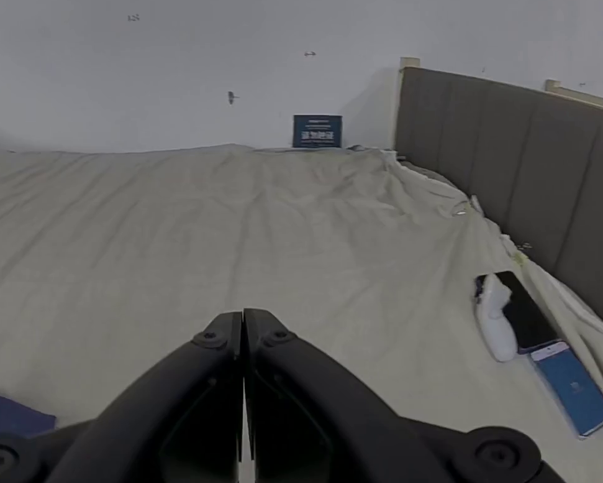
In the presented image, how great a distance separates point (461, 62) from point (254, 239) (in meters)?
1.119

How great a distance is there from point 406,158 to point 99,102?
1.073 m

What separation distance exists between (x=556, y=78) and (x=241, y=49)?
57.18 inches

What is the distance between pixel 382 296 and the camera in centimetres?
52.3

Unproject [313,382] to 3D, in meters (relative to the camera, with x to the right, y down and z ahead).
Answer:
(0.003, 0.032, 0.076)

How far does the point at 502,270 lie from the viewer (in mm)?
567

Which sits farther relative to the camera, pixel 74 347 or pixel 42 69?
pixel 42 69

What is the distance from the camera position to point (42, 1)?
789 mm

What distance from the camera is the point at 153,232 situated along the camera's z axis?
0.631 m

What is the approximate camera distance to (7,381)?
0.306m

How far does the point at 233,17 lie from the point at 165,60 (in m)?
0.274

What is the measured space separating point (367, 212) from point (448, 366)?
1.325 ft

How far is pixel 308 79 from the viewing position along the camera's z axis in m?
1.123

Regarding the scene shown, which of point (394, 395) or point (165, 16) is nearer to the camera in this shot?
point (394, 395)

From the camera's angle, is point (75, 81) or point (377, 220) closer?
point (377, 220)

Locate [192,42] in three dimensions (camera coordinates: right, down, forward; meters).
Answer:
(-0.351, -0.647, 0.990)

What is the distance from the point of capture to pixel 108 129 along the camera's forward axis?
108.2cm

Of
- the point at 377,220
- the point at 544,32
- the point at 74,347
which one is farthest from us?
the point at 544,32

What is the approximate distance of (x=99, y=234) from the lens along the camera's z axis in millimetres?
599

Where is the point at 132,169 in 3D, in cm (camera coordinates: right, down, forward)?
(-48.3, -19.4, 91.6)

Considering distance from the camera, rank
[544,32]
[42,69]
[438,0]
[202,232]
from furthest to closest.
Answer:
[544,32] > [438,0] > [42,69] > [202,232]

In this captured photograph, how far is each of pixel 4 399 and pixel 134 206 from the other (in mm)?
513

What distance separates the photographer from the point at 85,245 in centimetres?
56.1
